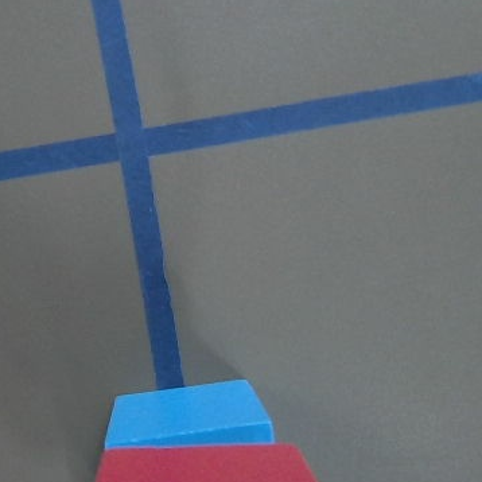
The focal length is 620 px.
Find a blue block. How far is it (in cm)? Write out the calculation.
Location: (201, 426)
Edge pixels: (112, 417), (265, 410)
Size in pixels = sqrt((265 - 112)^2 + (417 - 410)^2) = 153 px
Actual size ≈ 4.9 cm
Depth = focal length * actual size / size in pixels = 620 * 4.9 / 153 = 19.9 cm
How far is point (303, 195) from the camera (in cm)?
22.3
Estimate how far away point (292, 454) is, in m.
0.149
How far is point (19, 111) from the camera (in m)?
0.221
